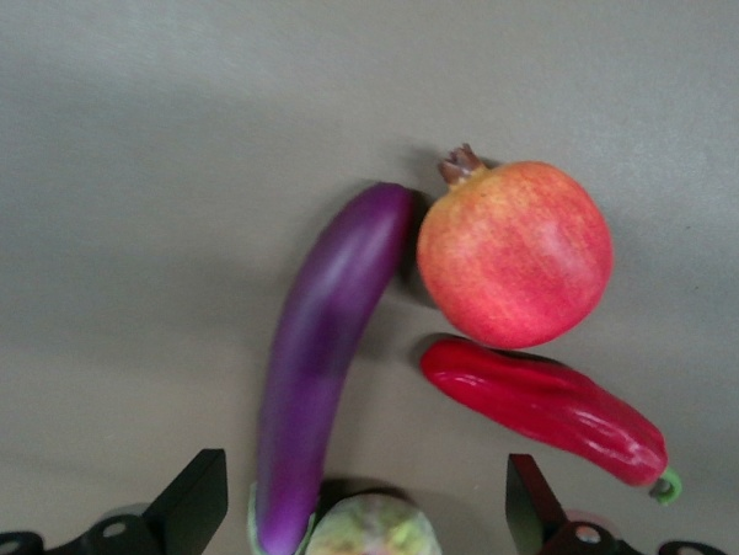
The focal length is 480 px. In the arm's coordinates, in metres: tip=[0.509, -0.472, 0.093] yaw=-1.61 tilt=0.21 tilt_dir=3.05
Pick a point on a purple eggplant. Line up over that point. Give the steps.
Purple eggplant: pixel (322, 369)
Where the gripper would land: (380, 361)
Error right in the picture ≈ -0.025 m
Error up in the picture ≈ 0.013 m
Picture right, in the arm's axes = (cos(yaw), sin(yaw)) = (cos(-1.61), sin(-1.61)) = (-0.039, -0.999)
Picture up, in the arm's axes = (-sin(yaw), cos(yaw)) = (0.999, -0.039)
Move = error right × picture right + error up × picture up = -0.025 × (-0.039, -0.999) + 0.013 × (0.999, -0.039) = (0.014, 0.024) m
Goal = tip + move = (0.509, -0.472) + (0.014, 0.024) = (0.523, -0.448) m
Distance to move = √(0.014² + 0.024²) = 0.028 m
Already lined up (within 0.02 m)? 0.028 ≥ 0.02, so no
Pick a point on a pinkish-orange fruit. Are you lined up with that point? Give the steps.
Pinkish-orange fruit: pixel (371, 547)
Where the gripper would land: (380, 361)
Error right in the picture ≈ -0.005 m
Error up in the picture ≈ -0.078 m
Picture right, in the arm's axes = (cos(yaw), sin(yaw)) = (cos(-1.61), sin(-1.61)) = (-0.039, -0.999)
Picture up, in the arm's axes = (-sin(yaw), cos(yaw)) = (0.999, -0.039)
Move = error right × picture right + error up × picture up = -0.005 × (-0.039, -0.999) + (-0.078) × (0.999, -0.039) = (-0.078, 0.008) m
Goal = tip + move = (0.509, -0.472) + (-0.078, 0.008) = (0.431, -0.464) m
Distance to move = √((-0.078)² + 0.008²) = 0.078 m
Lined up (within 0.02 m)? 0.078 ≥ 0.02, so no
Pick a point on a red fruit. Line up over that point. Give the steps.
Red fruit: pixel (513, 251)
Where the gripper would land: (380, 361)
Error right in the picture ≈ 0.053 m
Error up in the picture ≈ 0.073 m
Picture right, in the arm's axes = (cos(yaw), sin(yaw)) = (cos(-1.61), sin(-1.61)) = (-0.039, -0.999)
Picture up, in the arm's axes = (-sin(yaw), cos(yaw)) = (0.999, -0.039)
Move = error right × picture right + error up × picture up = 0.053 × (-0.039, -0.999) + 0.073 × (0.999, -0.039) = (0.071, -0.056) m
Goal = tip + move = (0.509, -0.472) + (0.071, -0.056) = (0.580, -0.528) m
Distance to move = √(0.071² + (-0.056)²) = 0.090 m
Already lined up (within 0.02 m)? 0.090 ≥ 0.02, so no
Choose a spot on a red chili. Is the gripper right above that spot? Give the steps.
Red chili: pixel (547, 409)
Where the gripper would land: (380, 361)
Error right in the picture ≈ 0.083 m
Error up in the picture ≈ -0.012 m
Picture right, in the arm's axes = (cos(yaw), sin(yaw)) = (cos(-1.61), sin(-1.61)) = (-0.039, -0.999)
Picture up, in the arm's axes = (-sin(yaw), cos(yaw)) = (0.999, -0.039)
Move = error right × picture right + error up × picture up = 0.083 × (-0.039, -0.999) + (-0.012) × (0.999, -0.039) = (-0.015, -0.082) m
Goal = tip + move = (0.509, -0.472) + (-0.015, -0.082) = (0.494, -0.554) m
Distance to move = √((-0.015)² + (-0.082)²) = 0.083 m
Lined up (within 0.02 m)? 0.083 ≥ 0.02, so no
